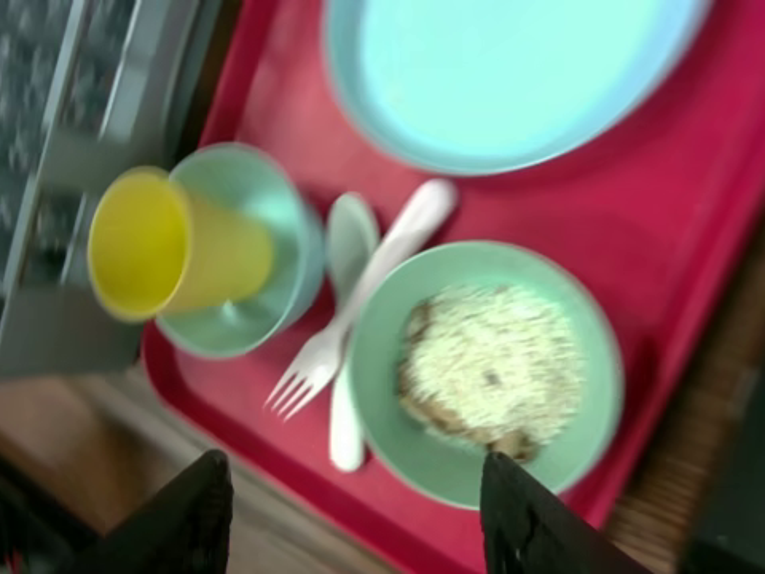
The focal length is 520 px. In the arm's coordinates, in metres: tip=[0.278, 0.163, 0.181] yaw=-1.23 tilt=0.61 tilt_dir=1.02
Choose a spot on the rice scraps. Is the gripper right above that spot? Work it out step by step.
Rice scraps: at (498, 367)
Where the gripper would land: (498, 368)
Offset right in the image ≈ 0.000 m
Offset up in the image ≈ 0.000 m
Image right, in the arm's axes = (cos(yaw), sin(yaw)) = (cos(-1.23), sin(-1.23)) = (0.334, -0.942)
Image up, in the arm's axes = (-sin(yaw), cos(yaw)) = (0.942, 0.334)
Move = offset right × image right + offset up × image up = 0.000 × (0.334, -0.942) + 0.000 × (0.942, 0.334) = (0.000, 0.000) m
New position = tip + move = (0.278, 0.163) + (0.000, 0.000) = (0.278, 0.163) m
Length of the move = √(0.000² + 0.000²) = 0.000 m
Lined up (within 0.02 m)? 0.000 < 0.02, so yes
